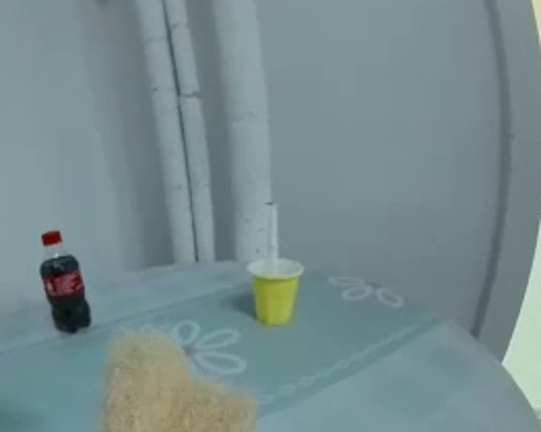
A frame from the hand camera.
Estimate how far from the lens the surface at <234, 321> is.
Approx. 44.0 cm.
In this picture, how far from the camera is the surface at <9, 141>?
Approx. 58.1 cm.
Please tell me whether the surface at <23, 201> or the surface at <273, 114> is farther from the camera.
The surface at <273, 114>.
The surface at <329, 158> is how far from the camera?
Approx. 82.1 cm.
Check which of the surface at <314, 116> and the surface at <263, 118> is farther from the camera.
The surface at <314, 116>.
How distant is the surface at <234, 321> from the surface at <273, 114>?
Approx. 55.7 cm.
How far is the surface at <314, 116> from the surface at <9, 141>?
Approx. 72.7 cm.
